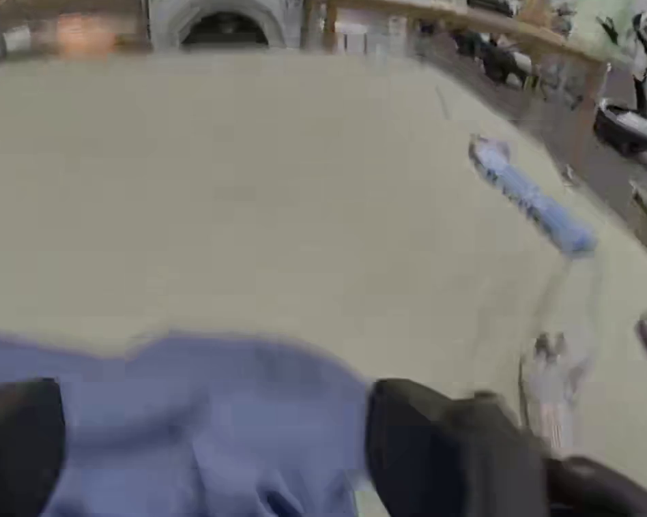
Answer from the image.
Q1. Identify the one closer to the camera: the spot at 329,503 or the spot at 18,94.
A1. spot at 329,503

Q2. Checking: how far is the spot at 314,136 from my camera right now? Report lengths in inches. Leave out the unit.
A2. 22.1

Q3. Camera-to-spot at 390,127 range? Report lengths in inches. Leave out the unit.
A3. 25.0

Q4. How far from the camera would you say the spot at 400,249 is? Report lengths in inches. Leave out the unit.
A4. 15.6

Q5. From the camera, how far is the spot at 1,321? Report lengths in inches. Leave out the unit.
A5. 9.1

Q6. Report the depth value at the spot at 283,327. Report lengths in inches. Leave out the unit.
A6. 11.8

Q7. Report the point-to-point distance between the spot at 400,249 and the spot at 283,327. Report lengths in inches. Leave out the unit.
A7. 6.2

